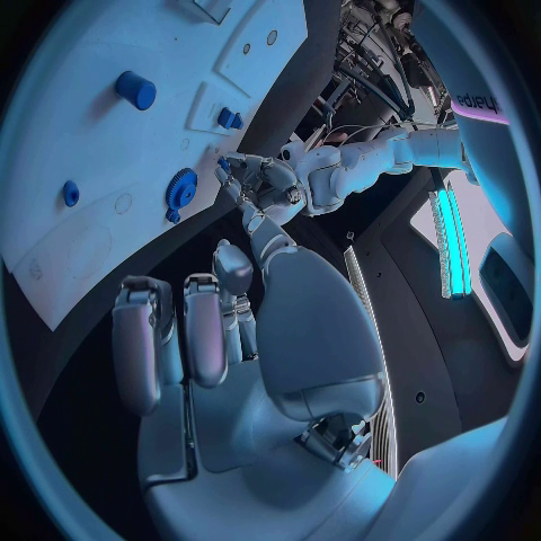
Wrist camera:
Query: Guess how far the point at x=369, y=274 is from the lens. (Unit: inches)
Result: ~74.2 inches
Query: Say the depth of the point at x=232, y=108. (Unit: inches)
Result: ~7.3 inches
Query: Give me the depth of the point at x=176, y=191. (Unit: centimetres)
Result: ~20.0 centimetres
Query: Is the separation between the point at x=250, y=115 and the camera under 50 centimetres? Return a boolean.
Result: true
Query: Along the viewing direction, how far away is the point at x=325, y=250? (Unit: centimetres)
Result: ~195.8 centimetres
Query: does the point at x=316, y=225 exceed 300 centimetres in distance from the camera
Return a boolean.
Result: false
